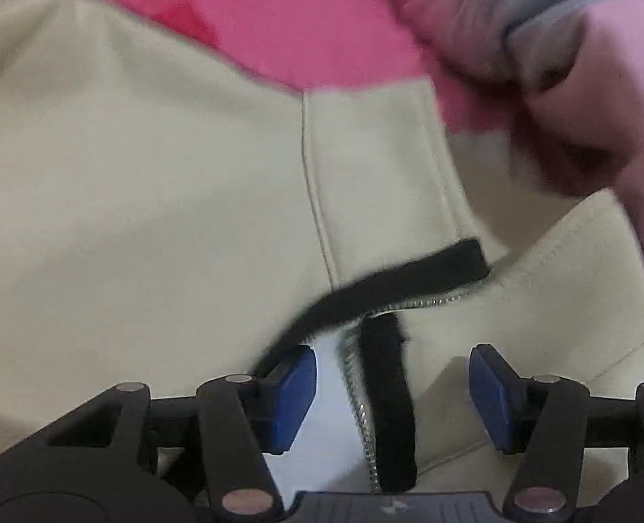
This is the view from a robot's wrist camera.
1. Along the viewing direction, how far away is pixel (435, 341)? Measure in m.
It's 0.148 m away.
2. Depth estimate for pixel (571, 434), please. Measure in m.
0.069 m or so.
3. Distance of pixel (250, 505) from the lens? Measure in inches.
About 2.3 in from the camera.
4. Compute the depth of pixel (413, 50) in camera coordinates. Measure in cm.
It's about 26.1 cm away.
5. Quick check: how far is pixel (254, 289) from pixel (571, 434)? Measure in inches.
Looks like 4.1 in.
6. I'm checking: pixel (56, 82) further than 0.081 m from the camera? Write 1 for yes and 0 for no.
1
